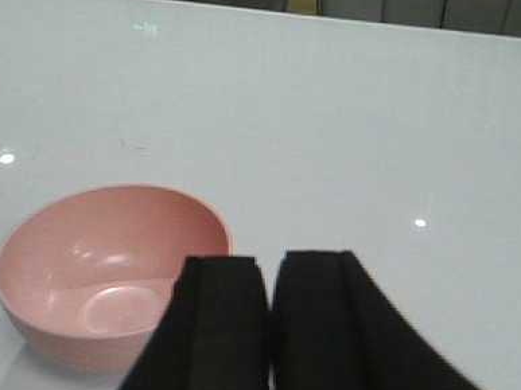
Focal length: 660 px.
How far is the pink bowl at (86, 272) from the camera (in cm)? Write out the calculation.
True size: about 13.4 cm
Opposite edges: (31, 345), (168, 188)
Size in pixels = sqrt((168 - 31)^2 + (345 - 188)^2) = 208 px
Depth = focal length * true size / size in pixels = 660 * 13.4 / 208 = 42.5 cm
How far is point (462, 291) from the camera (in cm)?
44.7
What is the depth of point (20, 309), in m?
0.384
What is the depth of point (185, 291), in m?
0.102
